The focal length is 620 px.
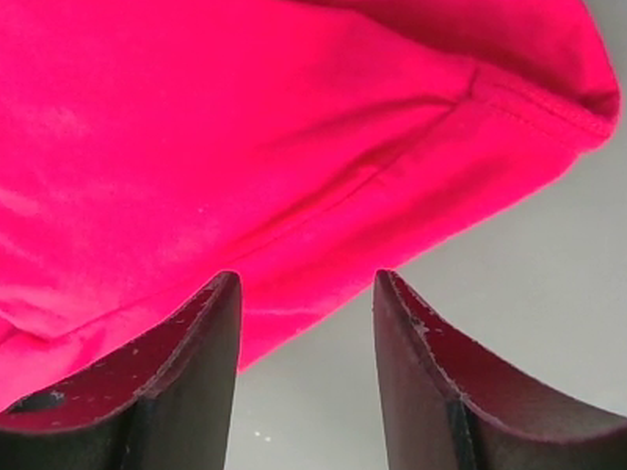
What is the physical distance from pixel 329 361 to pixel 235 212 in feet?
0.245

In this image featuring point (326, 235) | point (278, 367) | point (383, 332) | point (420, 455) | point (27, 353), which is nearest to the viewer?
point (420, 455)

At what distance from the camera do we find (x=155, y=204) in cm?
20.8

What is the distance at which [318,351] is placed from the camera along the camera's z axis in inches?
9.31

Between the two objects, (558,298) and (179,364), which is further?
(558,298)

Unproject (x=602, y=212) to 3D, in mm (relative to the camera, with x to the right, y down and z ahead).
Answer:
(80, -6, 168)

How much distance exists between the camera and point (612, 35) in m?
0.140

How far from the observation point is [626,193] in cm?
16.3

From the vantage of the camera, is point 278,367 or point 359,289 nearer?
point 359,289

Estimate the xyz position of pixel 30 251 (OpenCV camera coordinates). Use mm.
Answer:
(-109, 6, 239)

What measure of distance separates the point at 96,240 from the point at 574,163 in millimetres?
165

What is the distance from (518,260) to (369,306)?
0.179 ft

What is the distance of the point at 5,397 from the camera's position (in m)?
0.306

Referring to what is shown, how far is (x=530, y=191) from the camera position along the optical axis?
157 millimetres

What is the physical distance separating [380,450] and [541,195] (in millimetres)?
140

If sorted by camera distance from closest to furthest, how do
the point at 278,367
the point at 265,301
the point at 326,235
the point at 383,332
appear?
the point at 383,332 → the point at 326,235 → the point at 265,301 → the point at 278,367

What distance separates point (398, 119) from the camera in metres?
0.160

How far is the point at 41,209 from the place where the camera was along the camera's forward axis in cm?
22.6

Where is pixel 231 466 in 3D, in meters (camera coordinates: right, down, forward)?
(-0.039, 0.110, 0.301)

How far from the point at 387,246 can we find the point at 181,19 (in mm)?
87

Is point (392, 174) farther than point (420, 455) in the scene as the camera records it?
Yes

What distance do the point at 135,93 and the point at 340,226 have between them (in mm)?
74

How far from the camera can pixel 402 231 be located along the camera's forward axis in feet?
0.584
